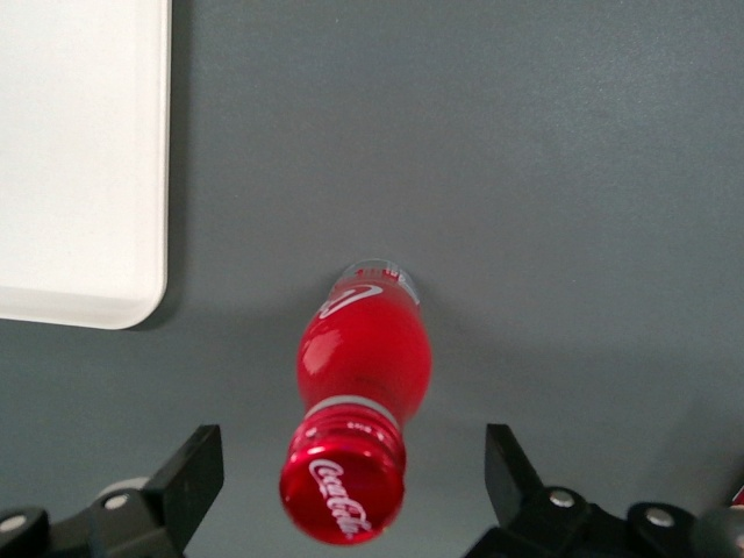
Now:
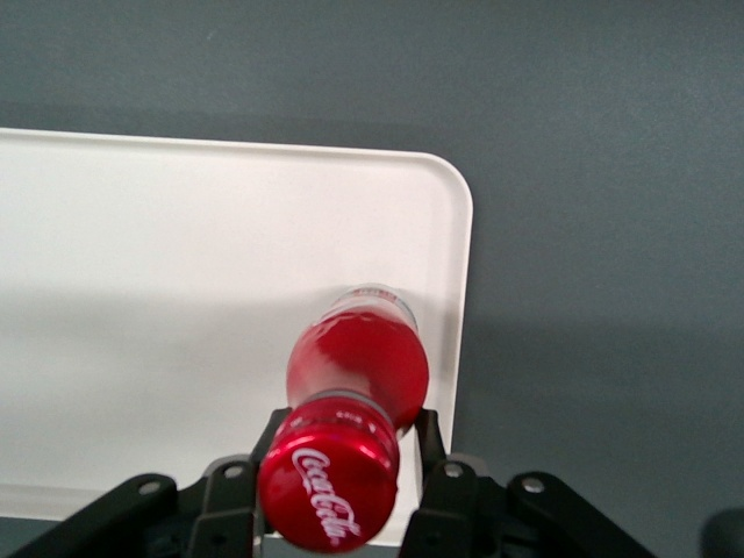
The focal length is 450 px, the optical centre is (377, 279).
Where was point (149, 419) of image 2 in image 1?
out of view
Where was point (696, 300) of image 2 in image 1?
[454, 46]
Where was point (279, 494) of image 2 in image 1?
on the gripper
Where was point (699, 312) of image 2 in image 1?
[458, 61]
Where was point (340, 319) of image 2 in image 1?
moved
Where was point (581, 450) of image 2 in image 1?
[327, 231]
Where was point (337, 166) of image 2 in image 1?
out of view
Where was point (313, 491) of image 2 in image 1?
moved
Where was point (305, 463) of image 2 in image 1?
moved
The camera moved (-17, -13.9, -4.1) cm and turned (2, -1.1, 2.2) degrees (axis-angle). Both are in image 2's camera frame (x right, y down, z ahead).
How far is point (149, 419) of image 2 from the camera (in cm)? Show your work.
In image 1: out of view, so can't triangulate
Estimated depth: about 31.6 cm
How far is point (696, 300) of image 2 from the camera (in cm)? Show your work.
In image 1: (454, 46)
Lens distortion: small
Corrected for the turn = (454, 46) rotated by (-2, 1.1, -2.2) degrees = (453, 62)
Shift in x = 453 - 696 = -243 px
Pixels from centre = 453 - 377 = 76 px
Depth = (focal length * move right - pixels from centre * move ahead) / shift = (450 * (-17) - 76 * (-4.1)) / (-243) = (-7650 - (-311.6)) / (-243) = -7338.4 / (-243) = 30.2 cm
